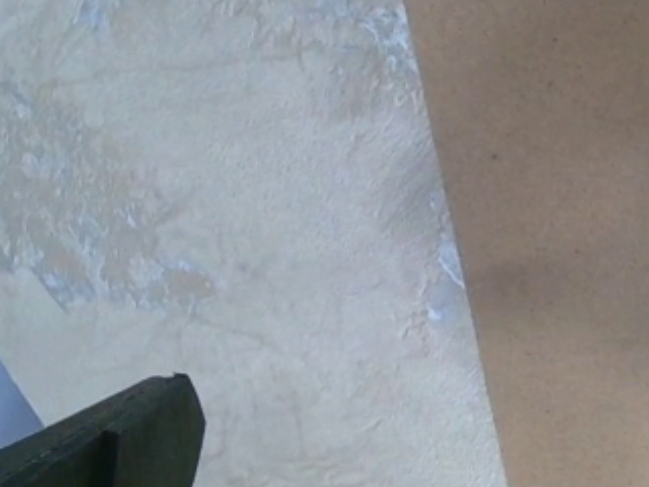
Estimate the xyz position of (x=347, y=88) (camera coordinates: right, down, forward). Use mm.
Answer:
(5, -32, 184)

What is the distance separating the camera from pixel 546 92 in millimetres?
153

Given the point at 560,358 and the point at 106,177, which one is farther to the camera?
the point at 106,177

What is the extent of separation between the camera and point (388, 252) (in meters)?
0.199

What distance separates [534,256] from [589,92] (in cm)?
3.7

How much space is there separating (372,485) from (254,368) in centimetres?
4.6

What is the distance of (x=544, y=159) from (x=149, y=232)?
0.122 metres

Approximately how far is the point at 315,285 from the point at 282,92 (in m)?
0.049

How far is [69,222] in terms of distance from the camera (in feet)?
0.866

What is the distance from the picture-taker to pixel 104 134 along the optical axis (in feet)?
0.777

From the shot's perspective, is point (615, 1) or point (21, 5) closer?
point (615, 1)

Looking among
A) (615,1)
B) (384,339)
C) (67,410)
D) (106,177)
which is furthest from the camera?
(67,410)

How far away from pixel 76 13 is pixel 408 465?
13.9cm

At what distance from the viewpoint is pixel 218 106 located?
0.685 feet

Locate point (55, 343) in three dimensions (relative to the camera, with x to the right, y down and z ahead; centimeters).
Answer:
(-8.4, 3.2, 30.0)

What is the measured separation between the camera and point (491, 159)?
0.547ft

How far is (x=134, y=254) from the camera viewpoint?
0.831 feet

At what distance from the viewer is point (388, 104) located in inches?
7.08

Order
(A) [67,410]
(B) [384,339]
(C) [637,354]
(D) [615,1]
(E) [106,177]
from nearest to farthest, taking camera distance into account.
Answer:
(D) [615,1]
(C) [637,354]
(B) [384,339]
(E) [106,177]
(A) [67,410]

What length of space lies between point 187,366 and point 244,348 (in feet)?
0.087

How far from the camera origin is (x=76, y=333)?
0.290m

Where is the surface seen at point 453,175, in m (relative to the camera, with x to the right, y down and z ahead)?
(0.026, -0.014, 0.174)
